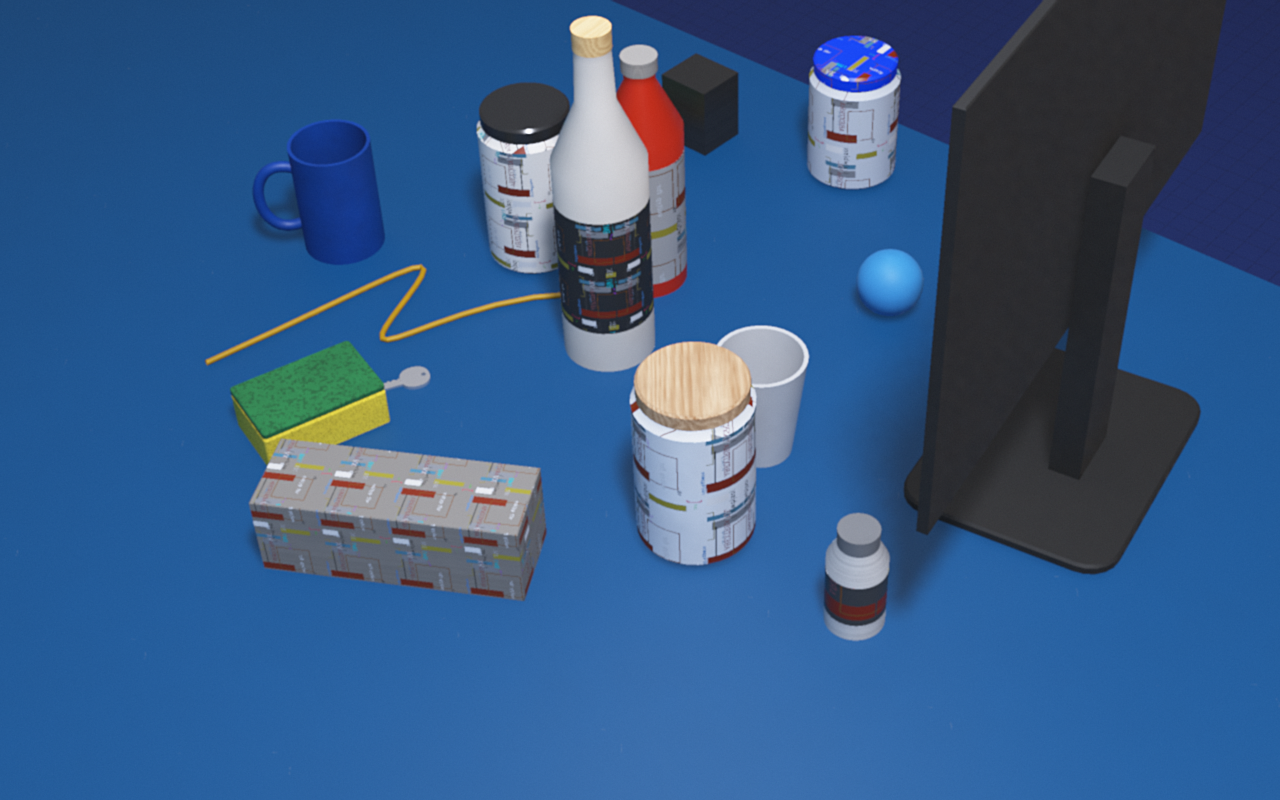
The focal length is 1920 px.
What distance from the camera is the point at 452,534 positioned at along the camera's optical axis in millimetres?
1357

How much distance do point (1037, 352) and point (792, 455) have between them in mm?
247

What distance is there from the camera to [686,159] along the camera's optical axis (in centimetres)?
179.9

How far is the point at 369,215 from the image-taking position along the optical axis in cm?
168.1

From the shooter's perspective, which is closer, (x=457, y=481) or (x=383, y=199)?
(x=457, y=481)

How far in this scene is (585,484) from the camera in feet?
4.853

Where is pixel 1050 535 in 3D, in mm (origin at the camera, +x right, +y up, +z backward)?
(301, -99, -1407)

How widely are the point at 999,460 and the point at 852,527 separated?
0.685ft

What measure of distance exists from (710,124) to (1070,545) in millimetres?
584

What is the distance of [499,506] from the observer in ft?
4.482

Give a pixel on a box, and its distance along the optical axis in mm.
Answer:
[400, 518], 1361 mm

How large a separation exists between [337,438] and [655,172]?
0.334m

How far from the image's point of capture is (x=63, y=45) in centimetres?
199.4

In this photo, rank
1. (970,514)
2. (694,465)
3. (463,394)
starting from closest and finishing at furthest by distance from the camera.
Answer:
(694,465) → (970,514) → (463,394)

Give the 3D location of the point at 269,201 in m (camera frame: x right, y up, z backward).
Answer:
(-0.342, 0.183, -1.773)

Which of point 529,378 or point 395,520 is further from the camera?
point 529,378

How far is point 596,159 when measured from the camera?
56.96 inches

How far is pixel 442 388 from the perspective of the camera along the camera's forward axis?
1569 millimetres

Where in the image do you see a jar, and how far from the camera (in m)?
(853, 112), 1.691 m
